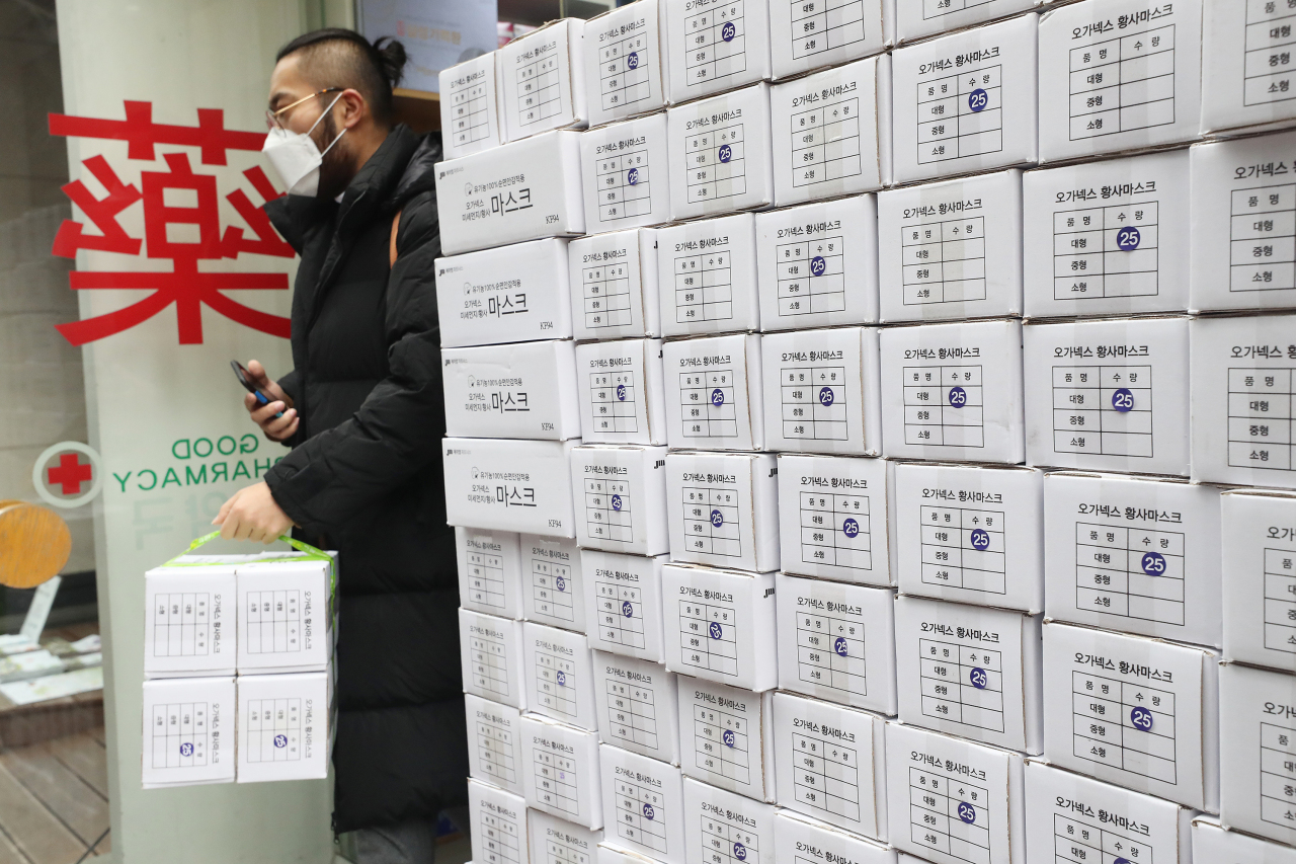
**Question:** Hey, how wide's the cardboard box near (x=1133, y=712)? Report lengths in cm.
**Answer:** Roughly 19.0 cm

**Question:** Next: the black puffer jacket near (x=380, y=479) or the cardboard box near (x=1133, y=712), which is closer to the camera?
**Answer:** The cardboard box

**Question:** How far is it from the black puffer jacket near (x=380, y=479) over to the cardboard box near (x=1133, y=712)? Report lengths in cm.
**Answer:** Roughly 94.9 cm

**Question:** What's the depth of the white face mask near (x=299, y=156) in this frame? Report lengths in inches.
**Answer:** Roughly 69.0 in

